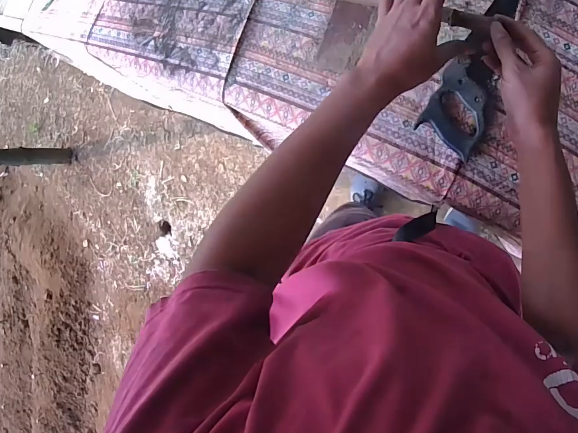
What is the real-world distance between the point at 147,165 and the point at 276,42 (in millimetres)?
1191

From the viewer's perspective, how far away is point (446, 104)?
1.954ft

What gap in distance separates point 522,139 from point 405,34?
161 millimetres

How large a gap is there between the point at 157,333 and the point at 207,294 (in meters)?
0.05

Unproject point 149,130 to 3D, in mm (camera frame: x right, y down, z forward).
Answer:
(-623, -379, 1709)

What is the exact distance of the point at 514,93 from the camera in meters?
0.35

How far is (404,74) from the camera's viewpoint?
1.222 ft

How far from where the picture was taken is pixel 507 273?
1.454 ft

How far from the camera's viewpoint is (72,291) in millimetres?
1975

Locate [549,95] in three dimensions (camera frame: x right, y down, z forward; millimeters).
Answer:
(254, -128, 335)

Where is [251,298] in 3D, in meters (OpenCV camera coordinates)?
(-0.030, 0.063, 0.314)

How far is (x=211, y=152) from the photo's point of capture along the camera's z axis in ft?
5.26

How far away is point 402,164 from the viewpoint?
643 mm

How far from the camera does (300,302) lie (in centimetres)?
44.4

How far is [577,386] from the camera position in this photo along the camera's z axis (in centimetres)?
22.7
